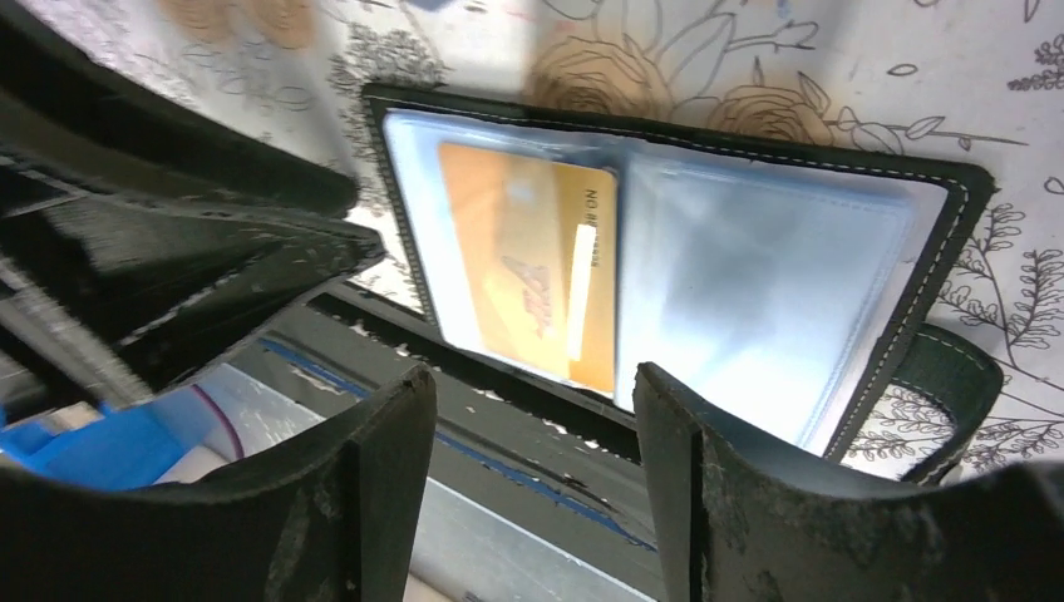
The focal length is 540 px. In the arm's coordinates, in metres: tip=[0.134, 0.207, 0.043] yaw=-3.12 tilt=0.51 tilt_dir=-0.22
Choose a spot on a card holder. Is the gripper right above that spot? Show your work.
Card holder: at (784, 245)
Going straight down, the gripper lands at: (581, 307)
Gap right in the picture ≈ 0.050 m
Gap up in the picture ≈ 0.038 m
Picture right, in the arm's axes = (cos(yaw), sin(yaw)) = (cos(-3.12), sin(-3.12)) = (-1.000, -0.022)
Picture up, in the arm's axes = (-sin(yaw), cos(yaw)) = (0.022, -1.000)
Move = gap right × picture right + gap up × picture up = 0.050 × (-1.000, -0.022) + 0.038 × (0.022, -1.000) = (-0.049, -0.039) m
Target = tip + move = (0.134, 0.207) + (-0.049, -0.039) = (0.085, 0.168) m
Distance to move = √((-0.049)² + (-0.039)²) = 0.063 m
Lined up (within 0.02 m)? 0.063 ≥ 0.02, so no
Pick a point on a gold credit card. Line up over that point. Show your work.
Gold credit card: at (533, 206)
Going straight down, the gripper lands at: (581, 307)
Gap right in the picture ≈ -0.015 m
Gap up in the picture ≈ 0.032 m
Picture right, in the arm's axes = (cos(yaw), sin(yaw)) = (cos(-3.12), sin(-3.12)) = (-1.000, -0.022)
Picture up, in the arm's axes = (-sin(yaw), cos(yaw)) = (0.022, -1.000)
Move = gap right × picture right + gap up × picture up = -0.015 × (-1.000, -0.022) + 0.032 × (0.022, -1.000) = (0.016, -0.032) m
Target = tip + move = (0.134, 0.207) + (0.016, -0.032) = (0.150, 0.175) m
Distance to move = √(0.016² + (-0.032)²) = 0.036 m
Lined up already (within 0.02 m)? 0.036 ≥ 0.02, so no
